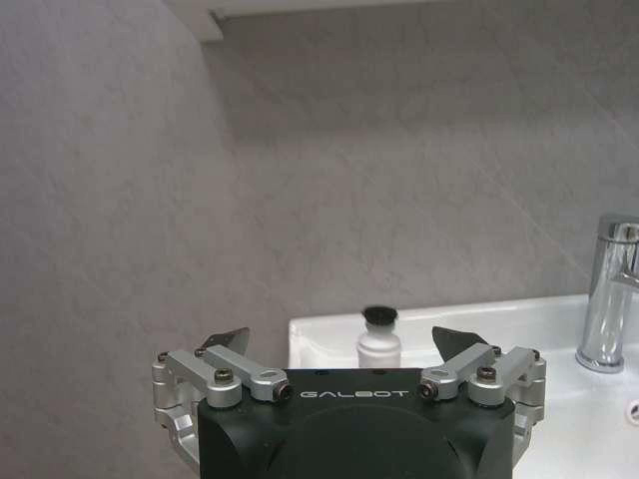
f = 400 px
Between the chrome tap seen at (612,294) and the bottle seen at (379,339), the one that comes first in depth is the bottle.
From the lens, the surface at (6,208) is about 0.511 metres away.
Relative to the camera, the surface at (529,98) sits at a depth of 0.494 metres.
The estimated depth of the surface at (129,119) from the camera is 0.491 metres.
The surface at (70,96) is at a depth of 0.484 metres.
The surface at (15,213) sits 0.512 metres from the camera.
The surface at (65,320) appears at a camera distance of 0.545 metres.
